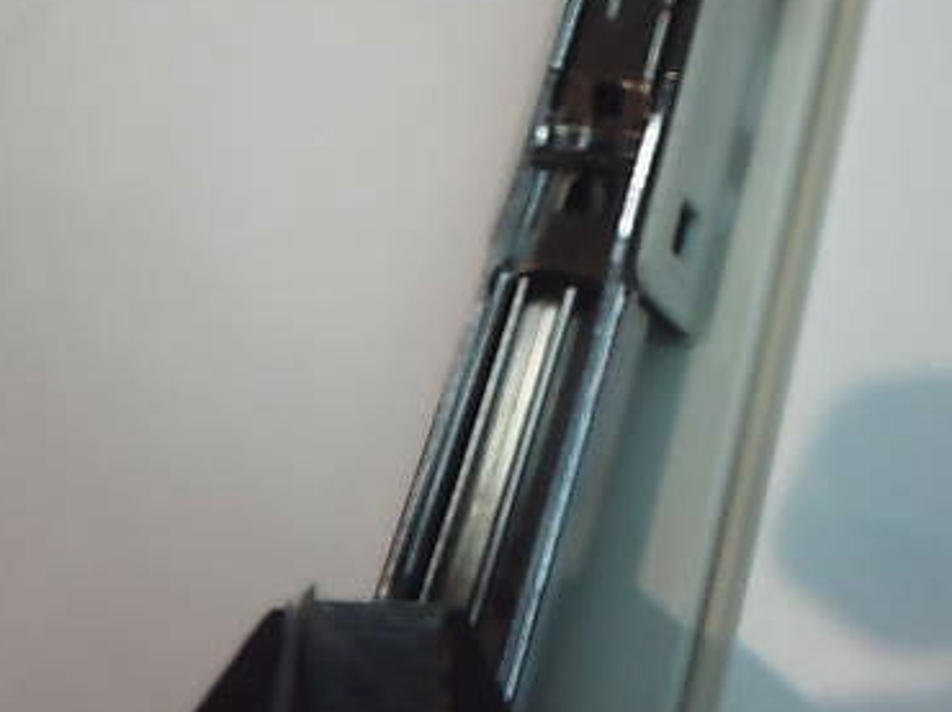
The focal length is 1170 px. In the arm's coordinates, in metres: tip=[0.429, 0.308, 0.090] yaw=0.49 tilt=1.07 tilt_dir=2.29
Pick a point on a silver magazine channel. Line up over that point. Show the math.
Silver magazine channel: at (523, 443)
Going straight down, the gripper lands at: (363, 638)
Offset right in the image ≈ 0.007 m
Offset up in the image ≈ 0.020 m
Image right, in the arm's axes = (cos(yaw), sin(yaw)) = (cos(0.49), sin(0.49)) = (0.882, 0.471)
Image up, in the arm's axes = (-sin(yaw), cos(yaw)) = (-0.471, 0.882)
Move = offset right × image right + offset up × image up = 0.007 × (0.882, 0.471) + 0.020 × (-0.471, 0.882) = (-0.003, 0.021) m
New position = tip + move = (0.429, 0.308) + (-0.003, 0.021) = (0.426, 0.329) m
Distance to move = √((-0.003)² + 0.021²) = 0.021 m
Lined up before the move (within 0.02 m)? 0.021 ≥ 0.02, so no
